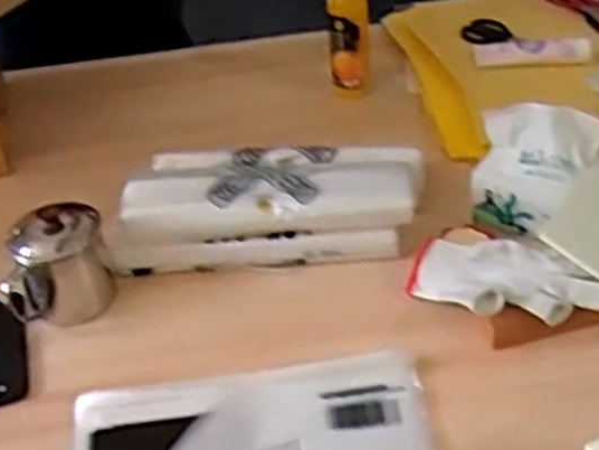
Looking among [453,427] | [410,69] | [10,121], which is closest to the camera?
[453,427]

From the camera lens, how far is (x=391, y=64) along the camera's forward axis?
126.0 centimetres

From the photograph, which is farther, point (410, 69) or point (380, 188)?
point (410, 69)

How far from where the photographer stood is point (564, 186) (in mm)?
867

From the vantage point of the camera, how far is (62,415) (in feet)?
2.546

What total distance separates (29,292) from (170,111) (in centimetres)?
38.0

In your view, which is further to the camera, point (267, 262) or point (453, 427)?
point (267, 262)

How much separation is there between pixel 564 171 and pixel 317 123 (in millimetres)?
376

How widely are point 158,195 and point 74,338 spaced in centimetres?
16.0

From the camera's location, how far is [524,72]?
1101mm

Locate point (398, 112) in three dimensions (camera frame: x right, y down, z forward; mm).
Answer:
(126, -143, 1111)

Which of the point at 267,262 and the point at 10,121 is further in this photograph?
the point at 10,121

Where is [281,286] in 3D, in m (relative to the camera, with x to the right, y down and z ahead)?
(-0.018, 0.061, 0.885)

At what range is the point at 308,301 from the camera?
86.4cm

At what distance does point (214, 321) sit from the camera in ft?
2.821

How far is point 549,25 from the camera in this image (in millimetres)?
1226

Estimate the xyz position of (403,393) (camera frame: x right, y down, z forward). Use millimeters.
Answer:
(90, 145, 759)

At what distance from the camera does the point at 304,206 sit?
2.832ft

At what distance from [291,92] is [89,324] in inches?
18.25

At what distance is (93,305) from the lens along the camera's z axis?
34.01 inches

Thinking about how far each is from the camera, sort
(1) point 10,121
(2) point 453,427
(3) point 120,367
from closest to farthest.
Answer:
(2) point 453,427 → (3) point 120,367 → (1) point 10,121

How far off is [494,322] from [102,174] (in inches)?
21.83

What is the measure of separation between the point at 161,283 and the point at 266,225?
12.4cm
